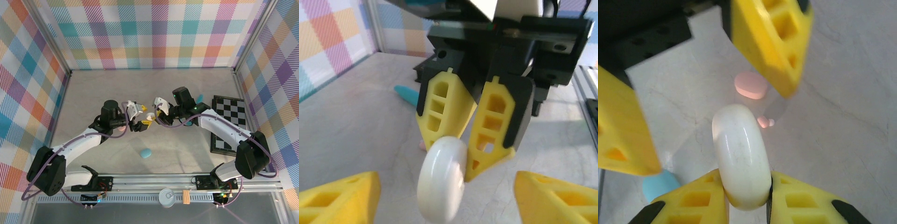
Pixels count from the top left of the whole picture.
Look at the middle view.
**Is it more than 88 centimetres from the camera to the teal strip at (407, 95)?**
No.

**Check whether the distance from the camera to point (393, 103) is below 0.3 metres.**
No.

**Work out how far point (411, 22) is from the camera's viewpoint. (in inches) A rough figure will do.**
Approximately 28 inches.

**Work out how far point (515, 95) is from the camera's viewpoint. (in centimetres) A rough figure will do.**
Approximately 10 centimetres.

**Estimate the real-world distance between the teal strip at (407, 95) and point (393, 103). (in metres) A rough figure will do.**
Approximately 0.05 metres.

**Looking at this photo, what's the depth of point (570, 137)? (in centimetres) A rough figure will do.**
Approximately 37 centimetres.

